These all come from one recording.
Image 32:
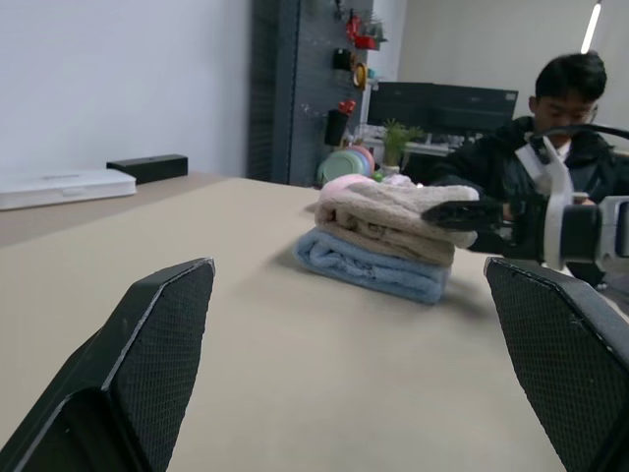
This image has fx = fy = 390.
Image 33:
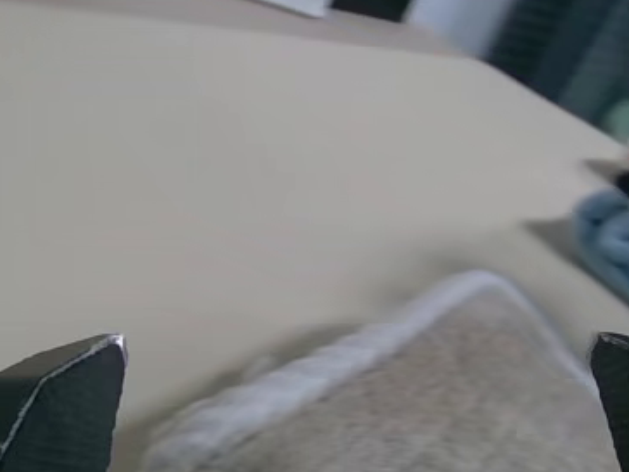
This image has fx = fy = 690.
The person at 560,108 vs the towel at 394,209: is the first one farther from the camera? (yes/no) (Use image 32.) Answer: yes
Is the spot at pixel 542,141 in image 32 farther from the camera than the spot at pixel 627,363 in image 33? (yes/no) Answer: yes
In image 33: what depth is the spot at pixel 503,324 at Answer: 21.6 cm
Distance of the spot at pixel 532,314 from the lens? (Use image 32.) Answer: 7.9 cm
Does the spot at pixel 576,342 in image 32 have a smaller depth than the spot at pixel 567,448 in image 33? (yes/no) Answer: yes
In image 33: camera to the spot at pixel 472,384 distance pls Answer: 18.5 cm
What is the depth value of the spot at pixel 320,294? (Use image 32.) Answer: 35.6 cm
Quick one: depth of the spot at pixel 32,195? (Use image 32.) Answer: 51.5 cm
